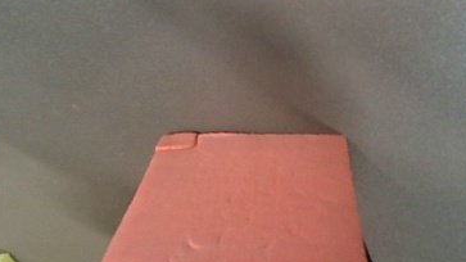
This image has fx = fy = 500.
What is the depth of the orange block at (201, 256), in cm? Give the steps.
Real span ~ 5.8 cm
Endpoints: (104, 256), (365, 256)
Span in pixels = 365 - 104 = 261 px
Depth = focal length * real span / span in pixels = 500 * 5.8 / 261 = 11.1 cm
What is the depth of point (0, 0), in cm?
15.2
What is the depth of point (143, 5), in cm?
15.0
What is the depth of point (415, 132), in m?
0.160
